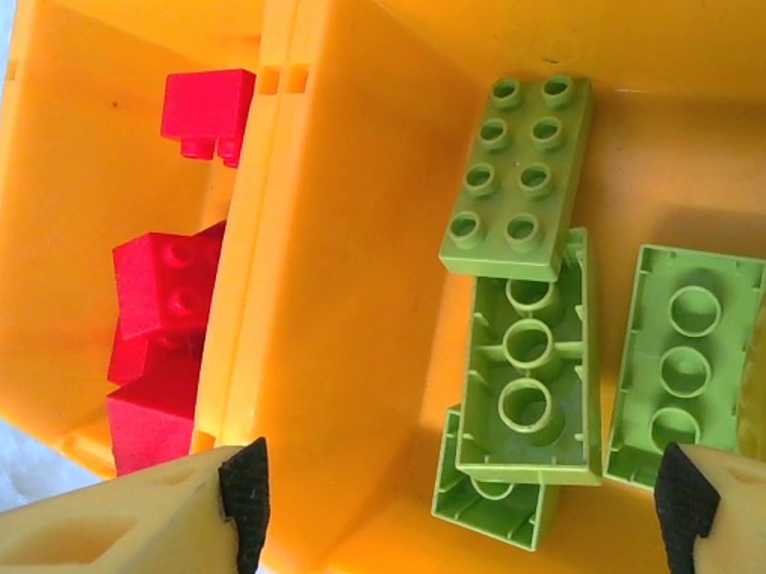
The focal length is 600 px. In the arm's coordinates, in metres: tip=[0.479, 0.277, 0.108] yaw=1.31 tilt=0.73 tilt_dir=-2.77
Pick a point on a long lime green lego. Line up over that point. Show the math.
Long lime green lego: at (529, 410)
Going straight down, the gripper lands at: (571, 419)
Offset right in the image: about -0.012 m
Offset up in the image: about 0.002 m
Image right, in the arm's axes = (cos(yaw), sin(yaw)) = (cos(1.31), sin(1.31)) = (0.258, 0.966)
Image up, in the arm's axes = (-sin(yaw), cos(yaw)) = (-0.966, 0.258)
Move = offset right * image right + offset up * image up = -0.012 * (0.258, 0.966) + 0.002 * (-0.966, 0.258) = (-0.005, -0.011) m
Target = tip + move = (0.479, 0.277) + (-0.005, -0.011) = (0.474, 0.266) m
Length of the move = sqrt((-0.005)^2 + (-0.011)^2) = 0.012 m
Lined up already (within 0.02 m)? 0.012 < 0.02, so yes
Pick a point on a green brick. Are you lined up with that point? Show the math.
Green brick: at (512, 207)
Going straight down, the gripper lands at: (571, 419)
Offset right in the image: about -0.017 m
Offset up in the image: about 0.056 m
Image right, in the arm's axes = (cos(yaw), sin(yaw)) = (cos(1.31), sin(1.31)) = (0.258, 0.966)
Image up, in the arm's axes = (-sin(yaw), cos(yaw)) = (-0.966, 0.258)
Move = offset right * image right + offset up * image up = -0.017 * (0.258, 0.966) + 0.056 * (-0.966, 0.258) = (-0.058, -0.002) m
Target = tip + move = (0.479, 0.277) + (-0.058, -0.002) = (0.421, 0.275) m
Length of the move = sqrt((-0.058)^2 + (-0.002)^2) = 0.058 m
Lined up (within 0.02 m)? 0.058 >= 0.02, so no
